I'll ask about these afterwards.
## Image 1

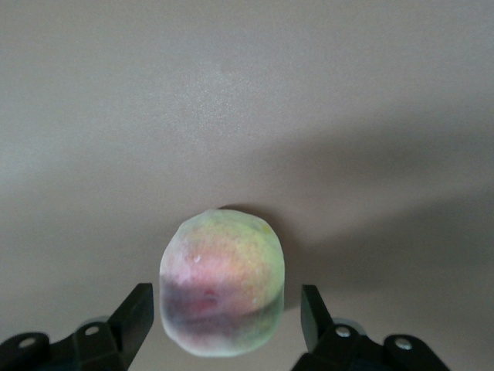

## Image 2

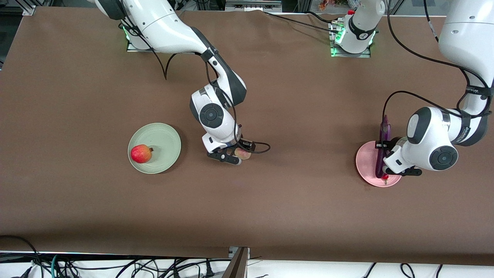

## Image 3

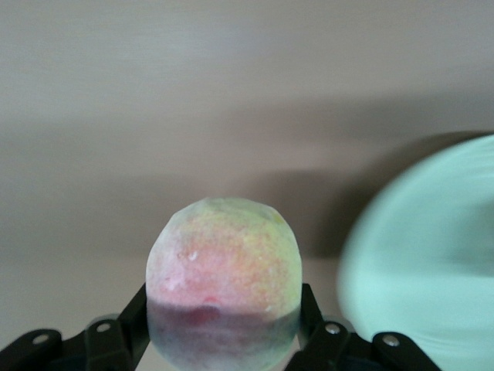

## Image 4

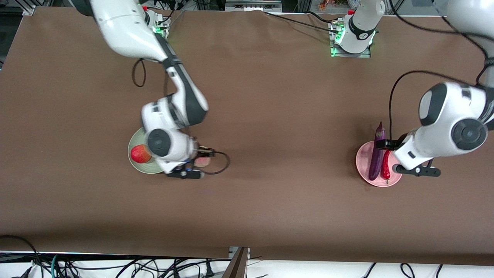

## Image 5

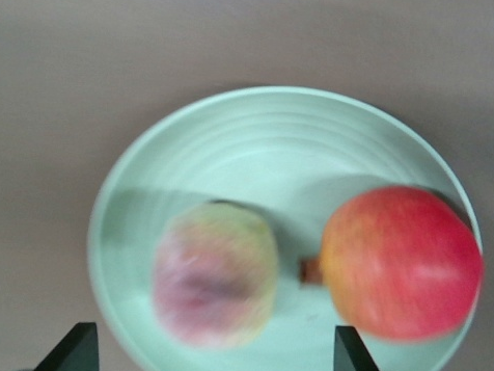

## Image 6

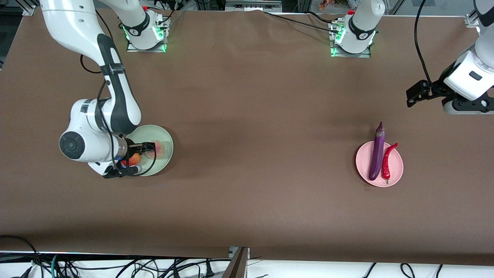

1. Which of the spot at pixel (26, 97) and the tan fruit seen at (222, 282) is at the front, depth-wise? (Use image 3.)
the tan fruit seen at (222, 282)
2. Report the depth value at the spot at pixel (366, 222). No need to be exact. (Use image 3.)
10in
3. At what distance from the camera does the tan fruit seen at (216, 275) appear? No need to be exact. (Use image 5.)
8in
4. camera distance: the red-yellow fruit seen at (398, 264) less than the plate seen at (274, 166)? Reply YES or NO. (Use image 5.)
YES
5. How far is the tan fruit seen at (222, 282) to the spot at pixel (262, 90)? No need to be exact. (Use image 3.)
6in
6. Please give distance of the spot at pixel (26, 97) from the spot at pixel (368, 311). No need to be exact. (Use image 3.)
14in
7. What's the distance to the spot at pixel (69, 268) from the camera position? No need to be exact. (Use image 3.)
12in
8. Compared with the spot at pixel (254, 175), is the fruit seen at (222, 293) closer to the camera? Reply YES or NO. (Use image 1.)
YES
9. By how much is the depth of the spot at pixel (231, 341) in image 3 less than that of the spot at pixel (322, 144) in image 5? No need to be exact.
4in
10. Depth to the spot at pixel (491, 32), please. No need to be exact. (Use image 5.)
8in
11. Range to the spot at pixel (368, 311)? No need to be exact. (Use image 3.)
10in
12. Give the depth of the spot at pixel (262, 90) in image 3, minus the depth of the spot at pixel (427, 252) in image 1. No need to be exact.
2in
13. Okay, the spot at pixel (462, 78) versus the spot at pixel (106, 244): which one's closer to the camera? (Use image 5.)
the spot at pixel (462, 78)
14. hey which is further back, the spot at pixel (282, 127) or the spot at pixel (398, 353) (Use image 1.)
the spot at pixel (282, 127)
